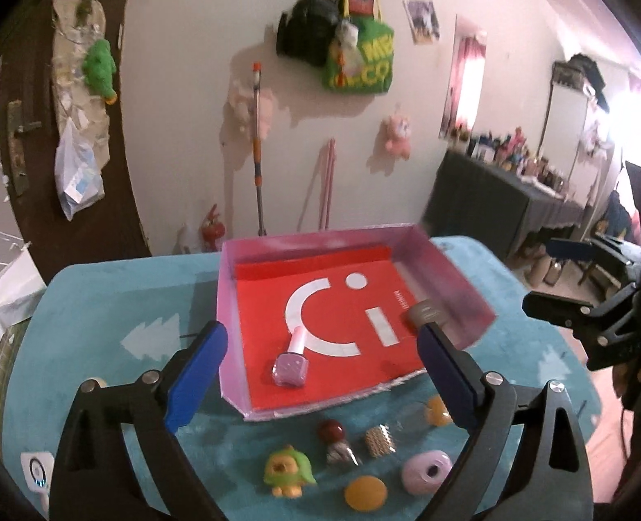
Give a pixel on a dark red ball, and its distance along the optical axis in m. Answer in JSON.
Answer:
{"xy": [331, 431], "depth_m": 0.194}

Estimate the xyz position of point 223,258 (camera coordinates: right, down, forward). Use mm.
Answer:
(-126, -2, 312)

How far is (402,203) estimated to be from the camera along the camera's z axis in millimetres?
1545

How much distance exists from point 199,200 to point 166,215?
0.217 m

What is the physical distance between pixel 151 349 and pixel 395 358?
1.011 ft

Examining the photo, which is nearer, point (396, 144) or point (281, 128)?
point (281, 128)

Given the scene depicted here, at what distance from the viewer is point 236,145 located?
1.077m

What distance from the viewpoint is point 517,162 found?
49.35 inches

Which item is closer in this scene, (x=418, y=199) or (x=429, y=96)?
(x=429, y=96)

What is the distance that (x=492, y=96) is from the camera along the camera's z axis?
1153 mm

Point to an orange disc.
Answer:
(365, 493)

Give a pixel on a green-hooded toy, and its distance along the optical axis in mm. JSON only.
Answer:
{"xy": [287, 471], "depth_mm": 152}

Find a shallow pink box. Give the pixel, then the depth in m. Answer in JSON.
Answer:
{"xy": [450, 271], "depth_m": 0.339}

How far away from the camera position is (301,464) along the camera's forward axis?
161mm

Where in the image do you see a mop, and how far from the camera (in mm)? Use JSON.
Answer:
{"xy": [257, 149], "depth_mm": 984}

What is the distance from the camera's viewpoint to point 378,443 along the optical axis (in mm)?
186

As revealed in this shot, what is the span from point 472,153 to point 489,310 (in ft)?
4.757

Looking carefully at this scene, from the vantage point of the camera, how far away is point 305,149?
1.175 meters

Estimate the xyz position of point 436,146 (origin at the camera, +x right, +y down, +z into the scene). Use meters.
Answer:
(0.714, -0.701, 1.329)

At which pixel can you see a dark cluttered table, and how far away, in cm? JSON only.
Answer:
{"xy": [507, 198], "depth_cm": 97.5}

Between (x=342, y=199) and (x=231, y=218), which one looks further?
(x=342, y=199)

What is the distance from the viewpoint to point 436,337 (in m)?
0.092

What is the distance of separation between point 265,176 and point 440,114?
1.084 metres
